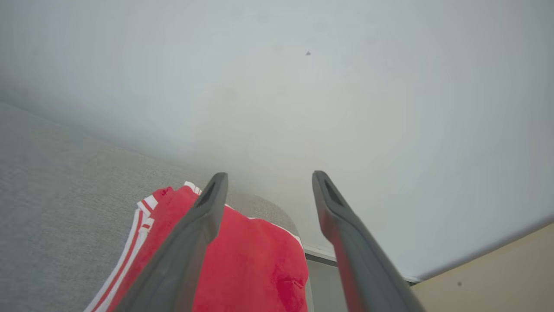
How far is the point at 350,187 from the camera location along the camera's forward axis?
0.493 metres

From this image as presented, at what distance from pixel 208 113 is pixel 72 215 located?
0.802 feet

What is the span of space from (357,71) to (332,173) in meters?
0.209

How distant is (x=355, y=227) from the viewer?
7.3cm

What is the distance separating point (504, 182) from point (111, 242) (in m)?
0.755

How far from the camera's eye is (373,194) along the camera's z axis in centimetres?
50.6

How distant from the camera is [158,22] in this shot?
0.293 metres

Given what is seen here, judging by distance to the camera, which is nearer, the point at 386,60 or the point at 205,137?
the point at 386,60

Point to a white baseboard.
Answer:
(320,254)

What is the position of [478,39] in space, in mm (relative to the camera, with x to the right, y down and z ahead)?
(299, -198, 301)

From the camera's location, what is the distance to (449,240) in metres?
0.630

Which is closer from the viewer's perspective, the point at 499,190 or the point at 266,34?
the point at 266,34

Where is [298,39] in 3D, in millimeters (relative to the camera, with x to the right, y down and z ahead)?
(29, -193, 309)

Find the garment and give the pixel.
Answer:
[256, 269]

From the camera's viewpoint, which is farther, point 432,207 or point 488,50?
point 432,207

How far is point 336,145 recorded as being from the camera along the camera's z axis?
42.1 centimetres

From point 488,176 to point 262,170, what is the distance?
0.513 m

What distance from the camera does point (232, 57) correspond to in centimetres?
32.3

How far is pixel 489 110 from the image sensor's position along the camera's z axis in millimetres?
370
